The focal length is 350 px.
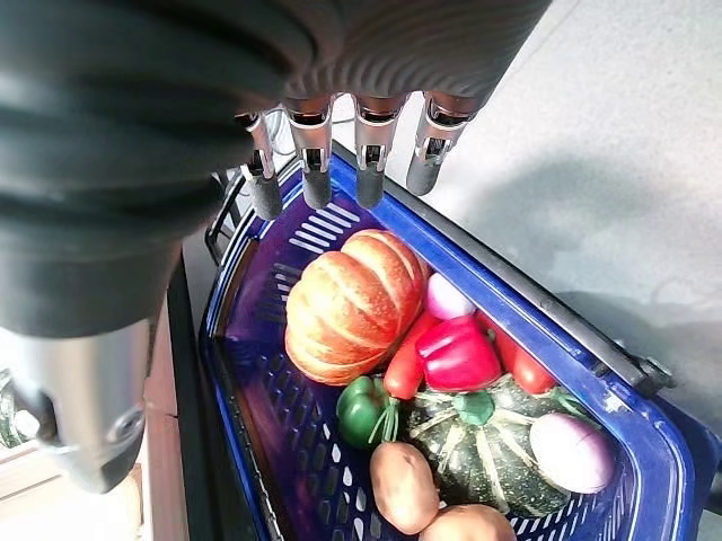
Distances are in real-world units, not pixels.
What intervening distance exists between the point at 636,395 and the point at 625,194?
0.500 metres

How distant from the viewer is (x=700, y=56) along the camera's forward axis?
52.8 centimetres

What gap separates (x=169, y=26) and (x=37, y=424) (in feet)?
0.222

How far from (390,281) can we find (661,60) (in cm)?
58.6

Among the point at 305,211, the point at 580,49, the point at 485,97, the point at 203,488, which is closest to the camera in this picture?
the point at 485,97

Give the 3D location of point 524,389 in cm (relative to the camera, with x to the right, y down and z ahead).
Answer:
(19.6, 11.0, 39.1)

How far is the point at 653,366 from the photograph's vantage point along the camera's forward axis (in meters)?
0.196

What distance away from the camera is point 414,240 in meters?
0.289

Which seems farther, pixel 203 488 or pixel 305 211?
pixel 305 211

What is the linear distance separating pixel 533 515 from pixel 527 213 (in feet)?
1.562

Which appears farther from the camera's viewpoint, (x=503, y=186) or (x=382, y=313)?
(x=503, y=186)

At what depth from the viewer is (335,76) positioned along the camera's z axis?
0.252ft

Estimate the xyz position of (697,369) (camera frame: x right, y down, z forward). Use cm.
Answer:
(45.6, 10.5, 46.0)

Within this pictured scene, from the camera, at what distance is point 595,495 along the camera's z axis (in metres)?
0.328

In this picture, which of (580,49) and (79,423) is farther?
(580,49)

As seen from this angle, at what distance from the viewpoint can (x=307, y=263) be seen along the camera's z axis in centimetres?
53.9

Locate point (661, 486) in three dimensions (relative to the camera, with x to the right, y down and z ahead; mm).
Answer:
(158, 99, 177)

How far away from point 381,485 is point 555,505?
0.170 meters

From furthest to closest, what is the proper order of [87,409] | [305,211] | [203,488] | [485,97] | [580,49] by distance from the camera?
[580,49] > [305,211] > [203,488] > [485,97] > [87,409]

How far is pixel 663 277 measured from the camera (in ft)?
1.649

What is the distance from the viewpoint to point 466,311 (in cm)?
42.3

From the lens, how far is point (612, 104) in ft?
1.954

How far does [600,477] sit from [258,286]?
43.4 cm
